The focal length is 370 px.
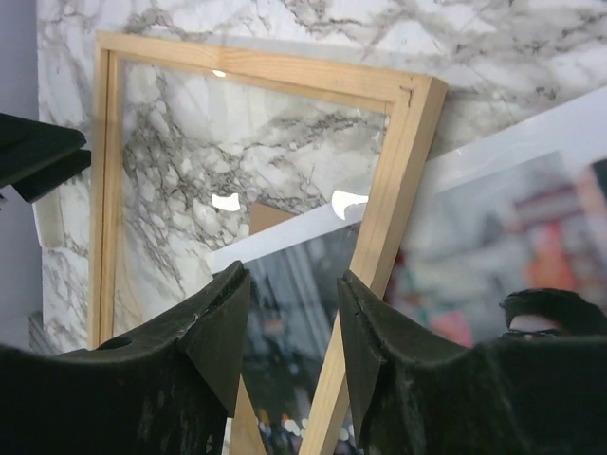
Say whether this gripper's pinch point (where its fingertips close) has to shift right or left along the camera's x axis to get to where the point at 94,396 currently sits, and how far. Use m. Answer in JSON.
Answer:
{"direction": "left", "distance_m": 0.022}

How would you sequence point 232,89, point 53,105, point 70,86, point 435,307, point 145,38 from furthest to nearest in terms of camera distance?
point 53,105, point 70,86, point 145,38, point 232,89, point 435,307

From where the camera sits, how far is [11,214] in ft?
1.893

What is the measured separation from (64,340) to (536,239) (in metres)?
0.655

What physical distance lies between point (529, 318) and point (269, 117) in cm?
19.1

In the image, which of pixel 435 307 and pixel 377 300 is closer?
pixel 377 300

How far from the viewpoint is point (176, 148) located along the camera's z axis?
1.052 feet

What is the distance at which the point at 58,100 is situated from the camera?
1.517 feet

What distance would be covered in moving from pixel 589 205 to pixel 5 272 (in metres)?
0.768

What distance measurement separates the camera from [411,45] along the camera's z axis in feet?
0.611

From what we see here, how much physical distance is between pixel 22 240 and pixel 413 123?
67.7 centimetres

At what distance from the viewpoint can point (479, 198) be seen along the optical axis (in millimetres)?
172

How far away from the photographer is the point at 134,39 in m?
0.317

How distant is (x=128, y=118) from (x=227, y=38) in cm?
15.6

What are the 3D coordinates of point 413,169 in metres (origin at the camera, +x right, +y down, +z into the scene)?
(0.052, -0.030, 0.180)

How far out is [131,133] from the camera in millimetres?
365

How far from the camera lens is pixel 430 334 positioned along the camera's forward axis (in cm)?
8.4

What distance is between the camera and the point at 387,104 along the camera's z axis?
198 millimetres

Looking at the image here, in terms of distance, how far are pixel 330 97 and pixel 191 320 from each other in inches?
6.63

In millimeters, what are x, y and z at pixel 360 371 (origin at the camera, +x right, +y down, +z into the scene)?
(14, 36, 94)

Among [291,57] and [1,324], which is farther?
[1,324]

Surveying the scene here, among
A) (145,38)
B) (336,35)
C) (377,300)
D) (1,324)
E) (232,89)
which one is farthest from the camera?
(1,324)

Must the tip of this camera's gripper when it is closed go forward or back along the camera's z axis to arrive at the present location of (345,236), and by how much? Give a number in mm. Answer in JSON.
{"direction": "forward", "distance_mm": 70}

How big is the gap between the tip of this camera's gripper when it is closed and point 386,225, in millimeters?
62

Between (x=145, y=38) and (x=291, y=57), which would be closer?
(x=291, y=57)

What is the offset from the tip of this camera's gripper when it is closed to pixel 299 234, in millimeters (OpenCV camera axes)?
(1, -17, 92)

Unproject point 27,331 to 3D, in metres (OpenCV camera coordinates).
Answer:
(-0.517, 0.187, 0.679)
